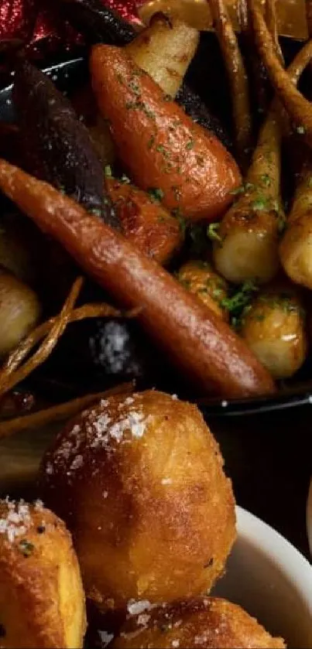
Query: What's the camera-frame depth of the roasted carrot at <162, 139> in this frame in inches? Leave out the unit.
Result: 19.3
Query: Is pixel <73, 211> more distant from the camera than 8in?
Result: yes
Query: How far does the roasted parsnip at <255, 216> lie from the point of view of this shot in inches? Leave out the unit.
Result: 18.8
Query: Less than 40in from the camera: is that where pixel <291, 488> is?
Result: yes
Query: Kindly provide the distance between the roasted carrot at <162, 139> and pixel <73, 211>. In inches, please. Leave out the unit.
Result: 2.1
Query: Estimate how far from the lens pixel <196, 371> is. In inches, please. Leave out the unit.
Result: 18.2
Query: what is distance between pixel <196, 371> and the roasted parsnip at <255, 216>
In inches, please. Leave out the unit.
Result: 2.2
